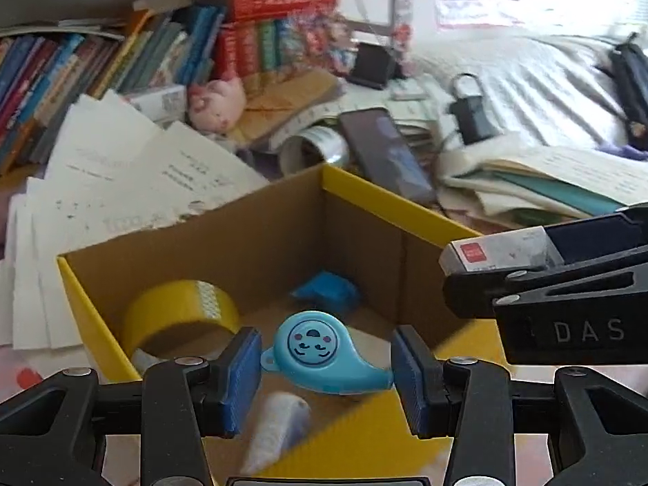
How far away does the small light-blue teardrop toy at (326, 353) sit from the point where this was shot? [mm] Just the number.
147
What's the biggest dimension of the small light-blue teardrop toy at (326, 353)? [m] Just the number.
0.037
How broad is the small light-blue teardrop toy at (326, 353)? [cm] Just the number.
2.1
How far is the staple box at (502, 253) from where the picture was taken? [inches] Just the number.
8.5
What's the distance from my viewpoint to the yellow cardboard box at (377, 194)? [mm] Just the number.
401
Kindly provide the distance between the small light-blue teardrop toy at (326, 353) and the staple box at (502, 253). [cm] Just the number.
10.5
